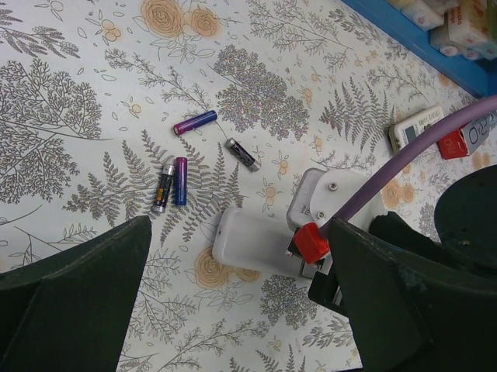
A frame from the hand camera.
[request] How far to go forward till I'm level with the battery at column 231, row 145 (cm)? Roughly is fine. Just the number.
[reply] 14
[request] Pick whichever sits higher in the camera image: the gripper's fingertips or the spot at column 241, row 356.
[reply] the gripper's fingertips
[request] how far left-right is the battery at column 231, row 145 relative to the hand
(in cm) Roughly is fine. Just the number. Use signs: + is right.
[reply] -1
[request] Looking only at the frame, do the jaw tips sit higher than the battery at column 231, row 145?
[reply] no
